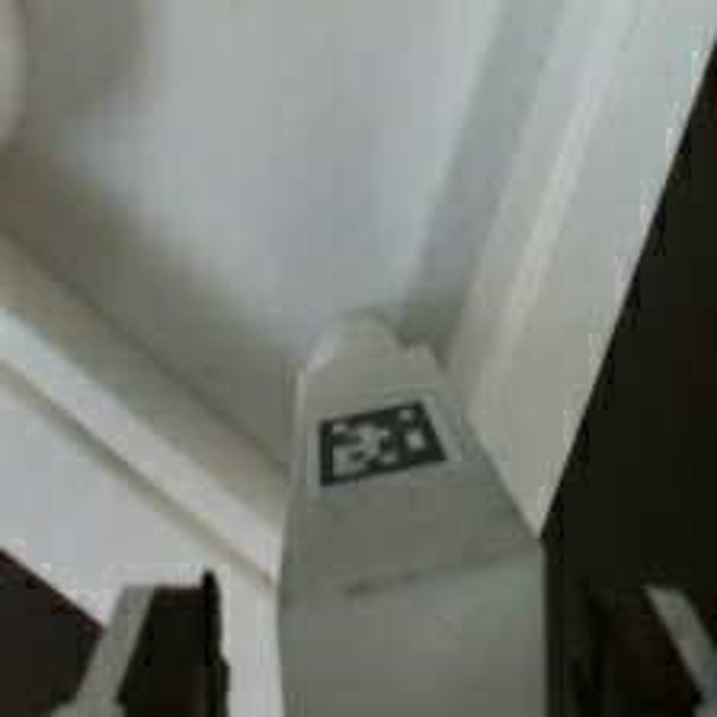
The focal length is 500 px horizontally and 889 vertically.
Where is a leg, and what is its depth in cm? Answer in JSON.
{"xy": [392, 449], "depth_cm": 8.7}
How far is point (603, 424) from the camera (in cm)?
16.2
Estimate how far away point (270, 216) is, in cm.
14.2
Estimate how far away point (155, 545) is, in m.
0.124
